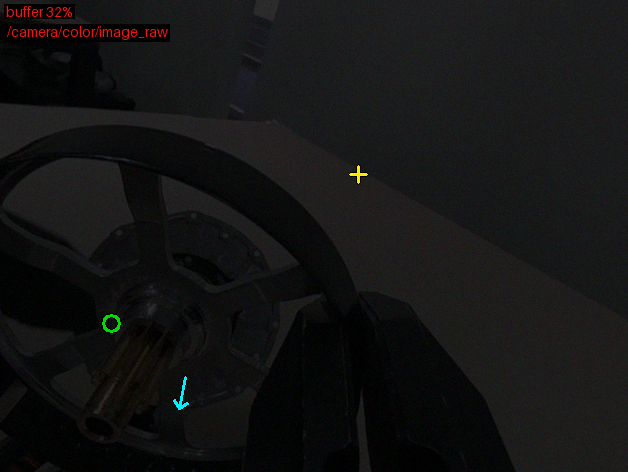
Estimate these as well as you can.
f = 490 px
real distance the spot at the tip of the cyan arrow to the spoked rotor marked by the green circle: 0.032 metres
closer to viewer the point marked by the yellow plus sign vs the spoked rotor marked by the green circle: The spoked rotor marked by the green circle
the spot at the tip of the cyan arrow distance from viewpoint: 0.121 metres
